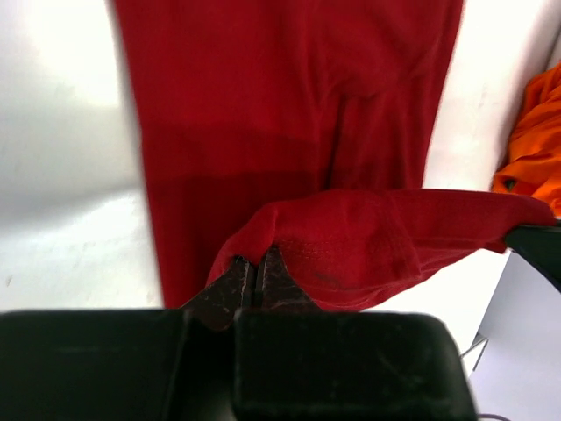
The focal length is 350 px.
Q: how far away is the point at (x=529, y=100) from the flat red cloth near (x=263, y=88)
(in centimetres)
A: 34.8
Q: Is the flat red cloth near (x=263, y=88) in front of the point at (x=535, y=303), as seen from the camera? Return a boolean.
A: True
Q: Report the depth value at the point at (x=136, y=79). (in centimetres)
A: 14.9
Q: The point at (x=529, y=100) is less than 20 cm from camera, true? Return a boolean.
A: False
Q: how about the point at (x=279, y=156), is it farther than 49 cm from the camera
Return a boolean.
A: False
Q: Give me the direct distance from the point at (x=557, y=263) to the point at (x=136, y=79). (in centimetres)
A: 24.4
